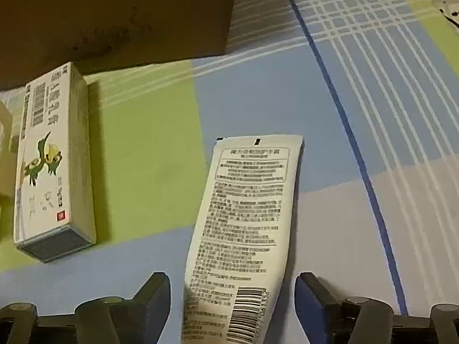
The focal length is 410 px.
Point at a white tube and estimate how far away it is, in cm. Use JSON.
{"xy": [238, 251], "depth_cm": 17.8}
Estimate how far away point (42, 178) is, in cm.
20.7
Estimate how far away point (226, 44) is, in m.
0.252
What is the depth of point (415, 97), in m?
0.203
